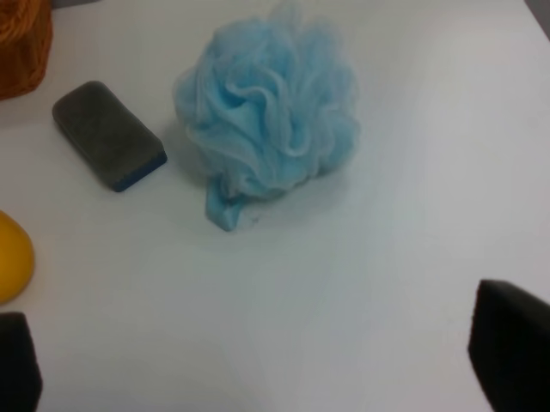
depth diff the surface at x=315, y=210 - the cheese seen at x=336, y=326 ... Cheese not visible
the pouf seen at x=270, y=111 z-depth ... 29 centimetres
